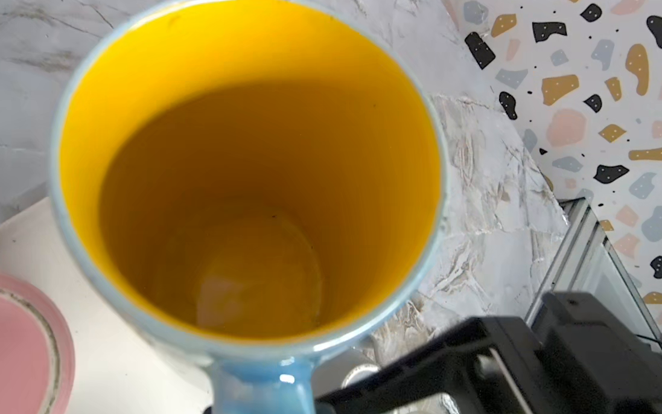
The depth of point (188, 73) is eleven centimetres.
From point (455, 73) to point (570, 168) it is twenty-eight centimetres.
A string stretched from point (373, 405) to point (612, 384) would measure six centimetres.
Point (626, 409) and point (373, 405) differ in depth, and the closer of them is point (626, 409).
